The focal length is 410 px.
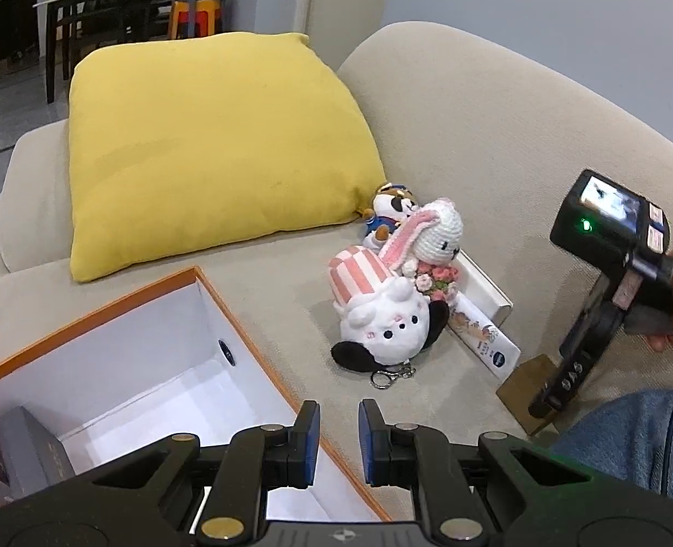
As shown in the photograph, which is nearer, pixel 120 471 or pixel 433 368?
pixel 120 471

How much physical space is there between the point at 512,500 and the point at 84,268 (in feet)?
1.511

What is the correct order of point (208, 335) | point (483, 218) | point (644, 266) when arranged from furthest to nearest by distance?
1. point (483, 218)
2. point (208, 335)
3. point (644, 266)

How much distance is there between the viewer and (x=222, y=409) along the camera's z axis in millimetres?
312

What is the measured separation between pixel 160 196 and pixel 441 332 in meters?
0.325

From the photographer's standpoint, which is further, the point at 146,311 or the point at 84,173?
the point at 84,173

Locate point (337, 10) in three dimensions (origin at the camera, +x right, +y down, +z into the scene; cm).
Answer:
(0.0, -123.5, 161.1)

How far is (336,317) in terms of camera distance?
40.6 cm

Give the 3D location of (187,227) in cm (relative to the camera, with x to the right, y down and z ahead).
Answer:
(-16.3, -5.2, 42.2)

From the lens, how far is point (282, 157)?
46.2 cm

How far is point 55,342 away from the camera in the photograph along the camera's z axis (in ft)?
0.720

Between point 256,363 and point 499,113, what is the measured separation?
401 millimetres

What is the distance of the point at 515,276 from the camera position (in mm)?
410

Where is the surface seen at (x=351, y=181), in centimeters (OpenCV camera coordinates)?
(1.9, -11.7, 50.6)

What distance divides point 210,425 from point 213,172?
268 mm

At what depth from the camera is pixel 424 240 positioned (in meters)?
0.354

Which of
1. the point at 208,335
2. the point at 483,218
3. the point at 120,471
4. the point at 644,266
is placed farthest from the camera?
the point at 483,218

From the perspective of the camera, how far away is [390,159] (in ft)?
1.815

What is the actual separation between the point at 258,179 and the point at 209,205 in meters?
0.062

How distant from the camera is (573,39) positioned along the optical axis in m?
0.503

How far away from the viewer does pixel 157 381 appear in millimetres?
314

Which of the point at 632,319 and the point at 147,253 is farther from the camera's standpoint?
the point at 147,253

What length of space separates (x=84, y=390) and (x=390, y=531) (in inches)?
11.49
